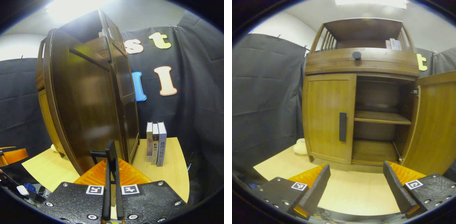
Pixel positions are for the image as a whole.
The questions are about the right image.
Point (300, 178) and point (325, 131): distance (m)? Just the number.

0.356

Which one is closer up, point (300, 178) or point (325, 131)?

point (300, 178)

Not the pixel distance, the real one: how far is point (392, 127) from point (413, 173) (m)? Just the number.

0.653

